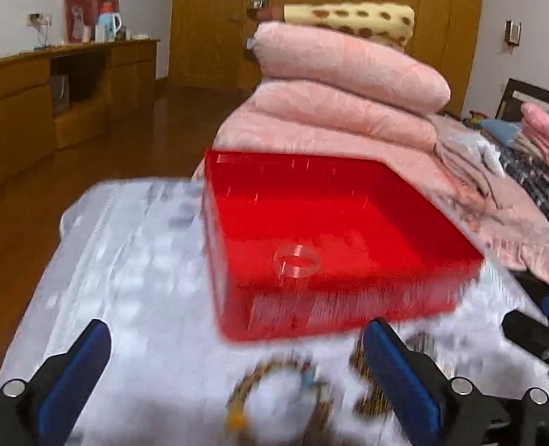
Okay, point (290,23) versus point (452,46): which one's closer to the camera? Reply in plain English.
Point (290,23) is closest.
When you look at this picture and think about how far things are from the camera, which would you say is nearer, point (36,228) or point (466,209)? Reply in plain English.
Pretty sure it's point (466,209).
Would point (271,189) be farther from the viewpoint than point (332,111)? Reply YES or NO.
NO.
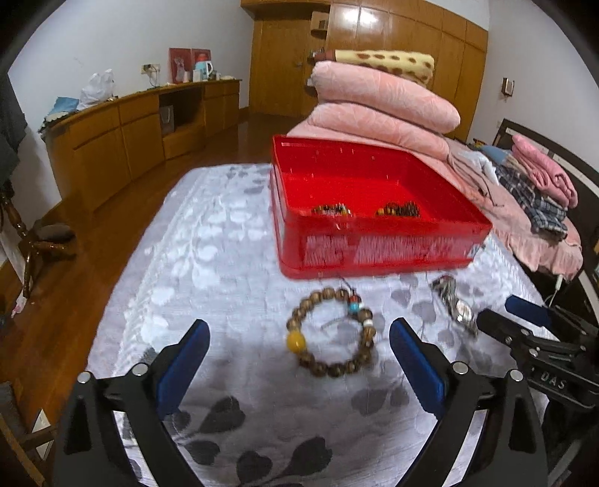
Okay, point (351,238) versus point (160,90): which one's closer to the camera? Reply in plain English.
Point (351,238) is closest.
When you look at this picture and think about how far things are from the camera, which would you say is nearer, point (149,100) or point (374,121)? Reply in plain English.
Pretty sure it's point (374,121).
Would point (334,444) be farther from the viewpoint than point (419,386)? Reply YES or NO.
YES.
